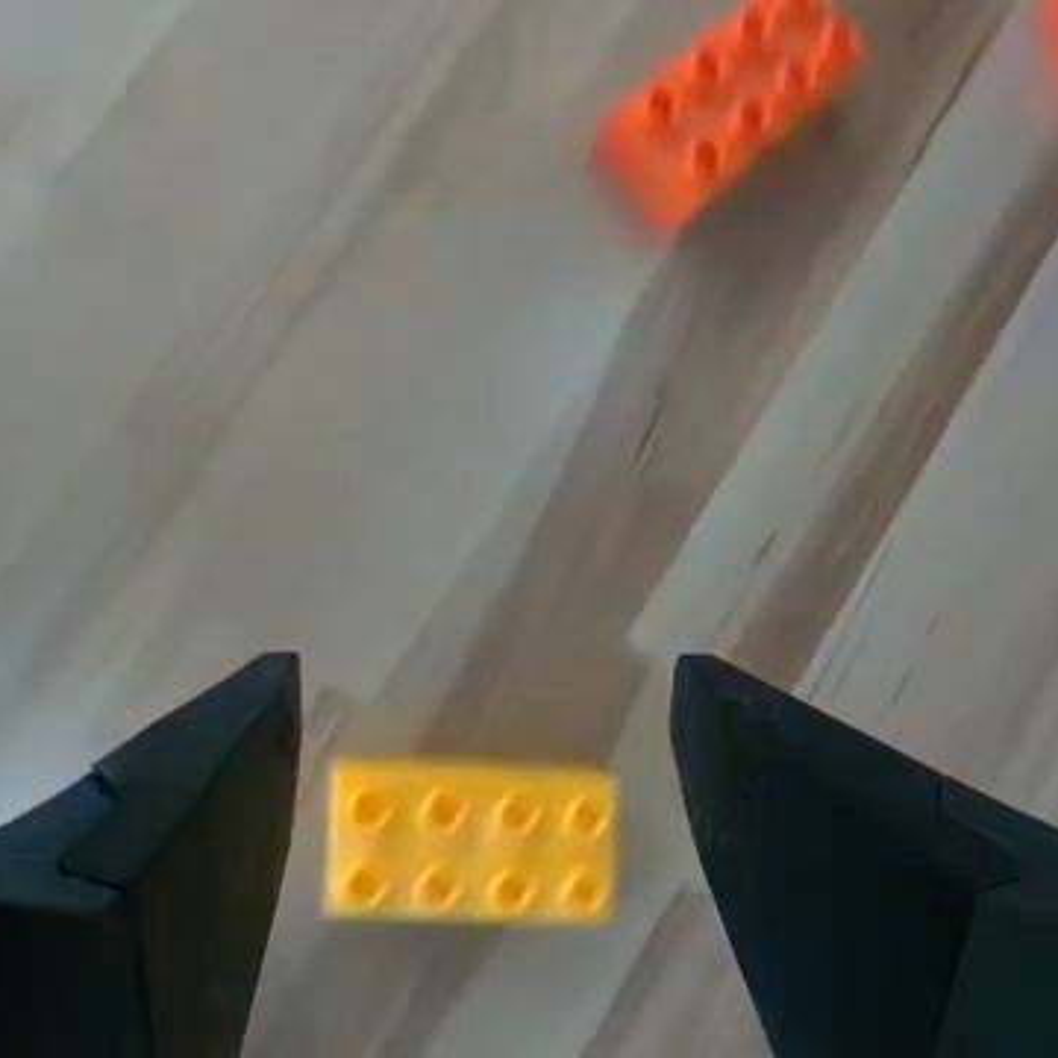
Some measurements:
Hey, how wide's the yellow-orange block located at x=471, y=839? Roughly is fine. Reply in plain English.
3 cm wide.

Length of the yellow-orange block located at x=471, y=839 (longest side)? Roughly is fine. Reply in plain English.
That's around 6 cm.

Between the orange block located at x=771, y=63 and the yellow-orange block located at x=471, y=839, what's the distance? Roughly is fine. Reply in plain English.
Just about 20 cm.

